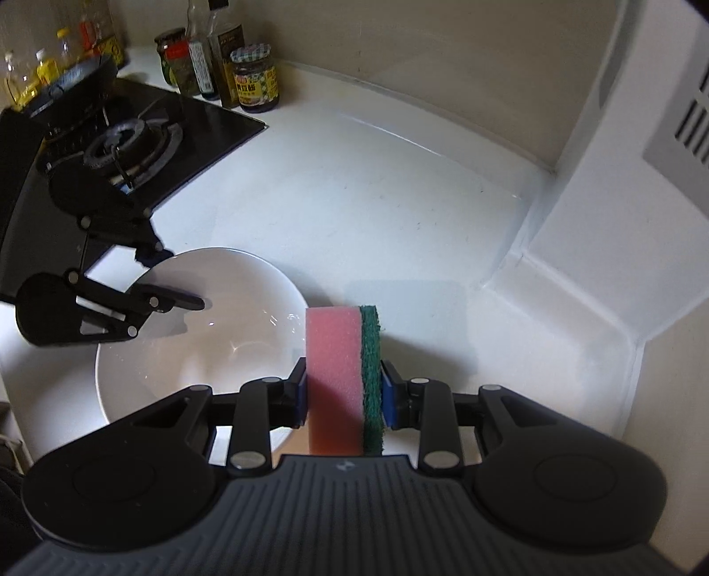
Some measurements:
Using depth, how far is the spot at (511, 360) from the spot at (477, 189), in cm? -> Just about 20.4 centimeters.
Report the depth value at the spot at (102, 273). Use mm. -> 300 millimeters from the camera.
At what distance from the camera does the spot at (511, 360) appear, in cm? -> About 25.2 centimeters.
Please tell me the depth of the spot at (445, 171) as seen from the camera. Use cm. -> Maybe 36.7 centimeters.
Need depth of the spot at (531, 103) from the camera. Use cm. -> Approximately 26.5 centimeters.
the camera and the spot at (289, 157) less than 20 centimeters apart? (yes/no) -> no
